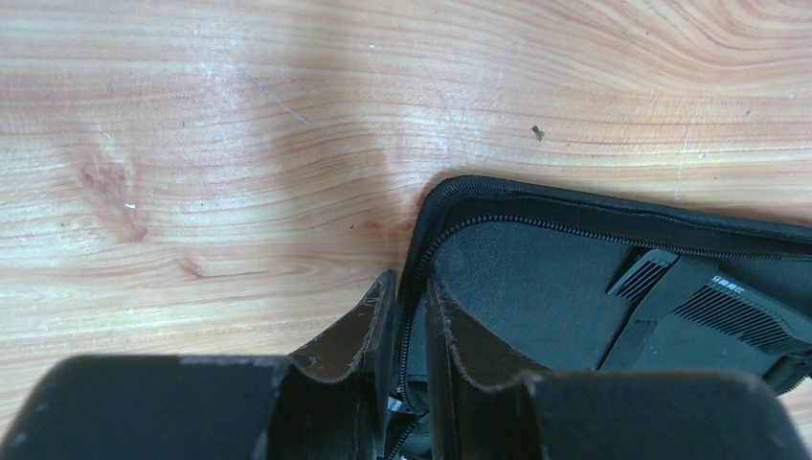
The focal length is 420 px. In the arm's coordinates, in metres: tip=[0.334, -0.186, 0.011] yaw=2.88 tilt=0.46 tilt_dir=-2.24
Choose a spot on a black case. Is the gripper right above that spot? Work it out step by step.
Black case: at (613, 285)
Going straight down, the gripper lands at: (407, 276)
Error right in the image ≈ 0.079 m
Error up in the image ≈ -0.005 m
Image right, in the arm's axes = (cos(yaw), sin(yaw)) = (cos(2.88), sin(2.88)) = (-0.966, 0.259)
Image up, in the arm's axes = (-sin(yaw), cos(yaw)) = (-0.259, -0.966)
Move = error right * image right + error up * image up = 0.079 * (-0.966, 0.259) + (-0.005) * (-0.259, -0.966) = (-0.075, 0.025) m
New position = tip + move = (0.334, -0.186) + (-0.075, 0.025) = (0.259, -0.161) m
Distance to move = sqrt((-0.075)^2 + 0.025^2) = 0.079 m
Lined up (within 0.02 m)? 0.079 >= 0.02, so no
